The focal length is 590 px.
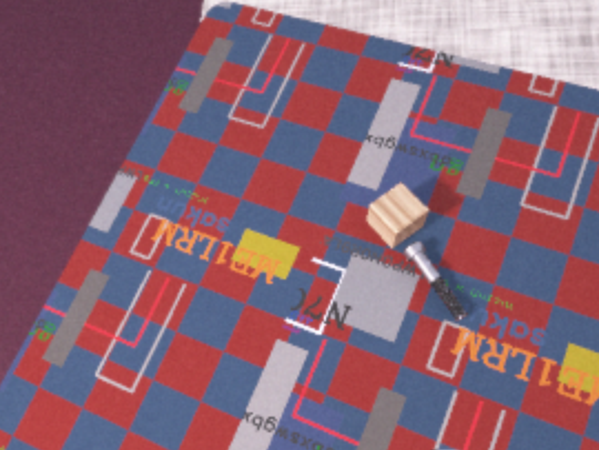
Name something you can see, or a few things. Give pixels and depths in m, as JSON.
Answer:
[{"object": "block", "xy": [396, 216], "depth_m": 0.357}, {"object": "bolt", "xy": [435, 280], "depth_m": 0.355}]

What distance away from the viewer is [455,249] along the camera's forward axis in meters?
0.37

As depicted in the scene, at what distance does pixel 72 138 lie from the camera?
1.17 meters

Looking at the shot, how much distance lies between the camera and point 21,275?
3.412 ft

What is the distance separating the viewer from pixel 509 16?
44.8 centimetres

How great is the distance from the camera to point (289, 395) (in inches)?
13.23

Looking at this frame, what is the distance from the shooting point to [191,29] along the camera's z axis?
1.27 m
